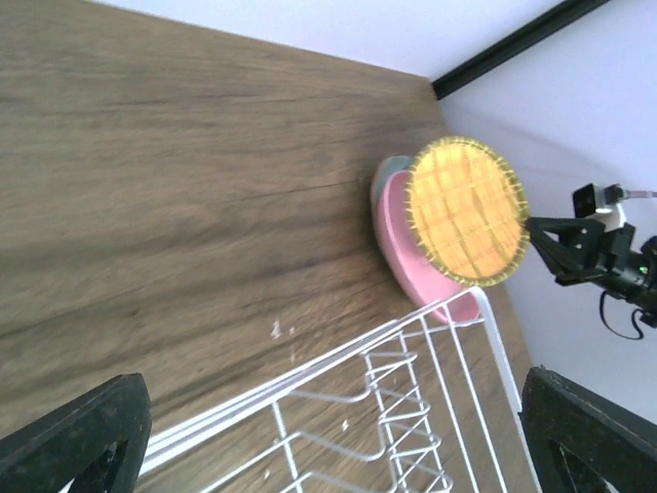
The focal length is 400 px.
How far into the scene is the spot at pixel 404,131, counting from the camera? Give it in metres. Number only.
0.601

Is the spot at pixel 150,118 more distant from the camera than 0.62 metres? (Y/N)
N.

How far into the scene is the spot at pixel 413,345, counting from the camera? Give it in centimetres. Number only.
47.1

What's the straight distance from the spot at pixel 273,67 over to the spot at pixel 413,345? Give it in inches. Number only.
13.7

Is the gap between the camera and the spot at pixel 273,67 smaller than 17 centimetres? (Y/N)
N.

